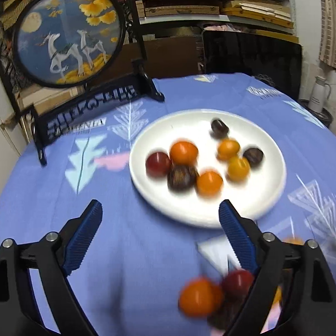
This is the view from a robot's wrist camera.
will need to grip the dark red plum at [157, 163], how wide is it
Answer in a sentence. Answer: Side to side, the width of the dark red plum at [157, 163] is about 3.7 cm.
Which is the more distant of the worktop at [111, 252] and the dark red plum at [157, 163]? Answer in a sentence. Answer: Between the worktop at [111, 252] and the dark red plum at [157, 163], the object deeper in the scene is the dark red plum.
